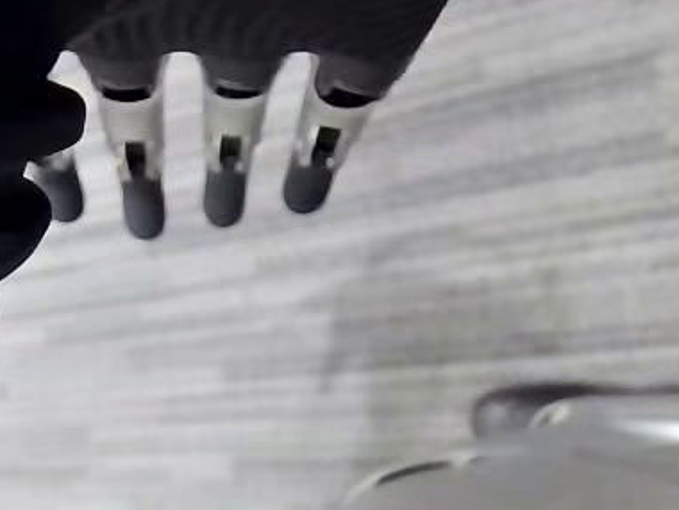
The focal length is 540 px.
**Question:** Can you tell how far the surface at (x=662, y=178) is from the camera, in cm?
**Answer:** 55.9

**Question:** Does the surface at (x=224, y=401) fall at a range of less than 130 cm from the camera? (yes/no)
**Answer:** yes

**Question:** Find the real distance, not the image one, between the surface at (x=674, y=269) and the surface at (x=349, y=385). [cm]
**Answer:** 31.2

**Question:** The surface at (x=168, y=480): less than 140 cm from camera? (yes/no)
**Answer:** yes

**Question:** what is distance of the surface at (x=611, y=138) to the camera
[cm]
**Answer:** 57.3

